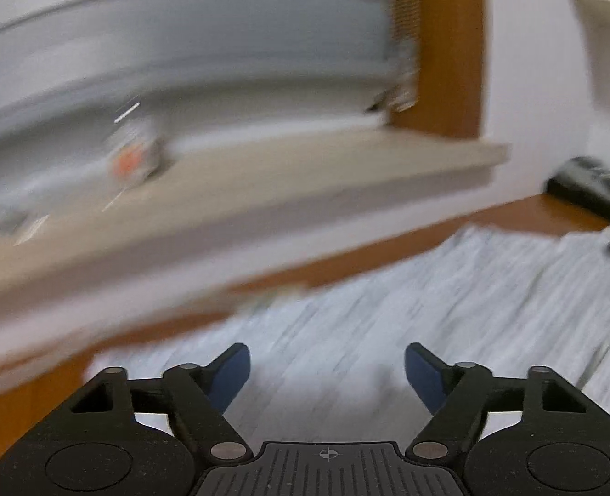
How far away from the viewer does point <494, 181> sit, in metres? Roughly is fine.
0.47
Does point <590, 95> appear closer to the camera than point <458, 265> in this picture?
No
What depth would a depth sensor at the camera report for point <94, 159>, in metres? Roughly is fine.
0.29
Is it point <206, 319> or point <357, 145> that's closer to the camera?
point <206, 319>
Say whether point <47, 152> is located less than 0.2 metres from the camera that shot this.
No
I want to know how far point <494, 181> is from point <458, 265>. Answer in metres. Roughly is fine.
0.24
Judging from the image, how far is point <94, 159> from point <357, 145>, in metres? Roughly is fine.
0.27
